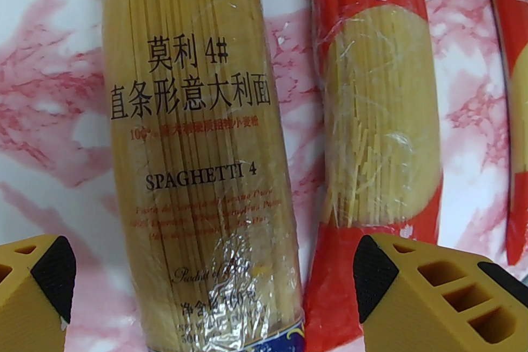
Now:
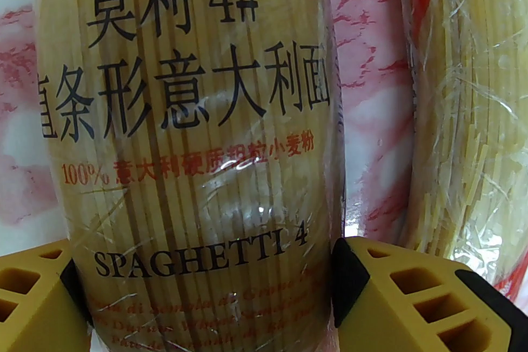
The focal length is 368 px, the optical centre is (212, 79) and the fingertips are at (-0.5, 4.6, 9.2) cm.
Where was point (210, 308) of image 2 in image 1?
[205, 207]
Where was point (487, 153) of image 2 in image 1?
[367, 134]
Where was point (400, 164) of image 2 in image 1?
[318, 150]
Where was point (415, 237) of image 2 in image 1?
[329, 190]
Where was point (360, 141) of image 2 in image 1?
[289, 134]
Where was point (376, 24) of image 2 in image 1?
[298, 66]
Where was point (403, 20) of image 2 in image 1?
[314, 63]
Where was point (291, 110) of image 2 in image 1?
[245, 104]
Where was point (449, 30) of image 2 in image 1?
[339, 65]
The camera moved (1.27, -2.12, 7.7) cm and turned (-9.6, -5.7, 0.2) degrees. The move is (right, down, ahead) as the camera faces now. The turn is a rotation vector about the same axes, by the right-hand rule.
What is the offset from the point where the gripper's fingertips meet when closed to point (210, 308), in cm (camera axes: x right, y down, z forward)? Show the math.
Match in image 1: (205, 207)
Lens distortion: too large to triangulate
Depth by eye ≈ 6.5 cm
Right of the camera ≈ 0.0 cm
Down from the camera ≈ 4.8 cm
From the fingertips = (right, down, depth) - fingertips = (0.0, 4.8, 6.5) - (-0.5, 4.6, 9.2) = (0.5, 0.2, -2.7) cm
Between the fingers? maybe
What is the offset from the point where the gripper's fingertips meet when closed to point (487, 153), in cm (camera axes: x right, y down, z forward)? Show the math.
Match in image 1: (367, 134)
Lens distortion: too large to triangulate
Depth by eye ≈ 7.7 cm
Right of the camera ≈ 7.6 cm
Down from the camera ≈ 2.1 cm
From the fingertips = (right, down, depth) - fingertips = (7.6, 2.1, 7.7) - (-0.5, 4.6, 9.2) = (8.1, -2.5, -1.5) cm
Between the fingers? no
